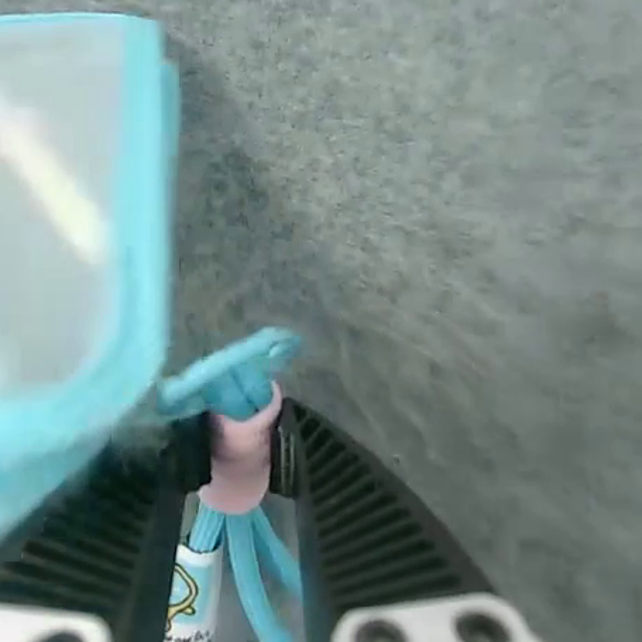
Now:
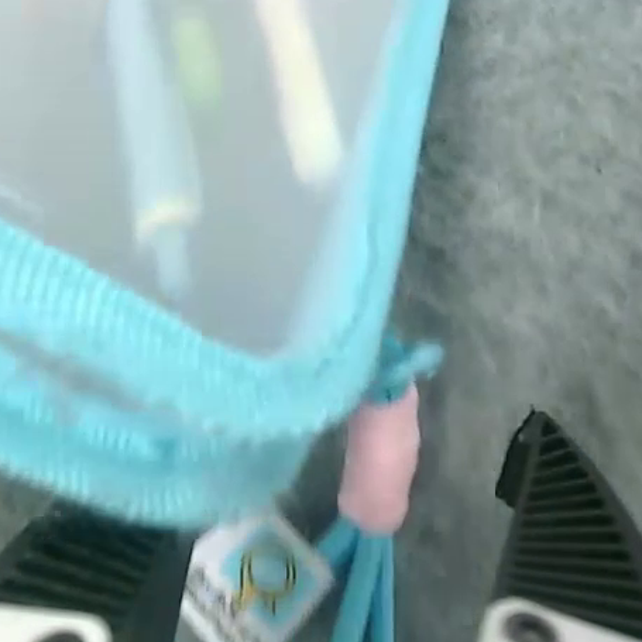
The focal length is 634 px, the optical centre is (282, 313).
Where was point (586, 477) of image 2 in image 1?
on the gripper
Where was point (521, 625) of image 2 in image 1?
on the gripper
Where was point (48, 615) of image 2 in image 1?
on the gripper
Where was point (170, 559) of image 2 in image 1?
on the gripper
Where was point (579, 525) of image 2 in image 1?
on the gripper
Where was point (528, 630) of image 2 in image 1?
on the gripper
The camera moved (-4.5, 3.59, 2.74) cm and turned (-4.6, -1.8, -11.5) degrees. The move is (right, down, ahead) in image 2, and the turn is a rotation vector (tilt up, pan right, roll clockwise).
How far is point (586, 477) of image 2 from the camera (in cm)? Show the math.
In image 1: it moves with the camera, so can't triangulate
Depth ≈ 10.3 cm
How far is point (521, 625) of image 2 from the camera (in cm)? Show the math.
In image 1: it moves with the camera, so can't triangulate
Depth ≈ 7.4 cm
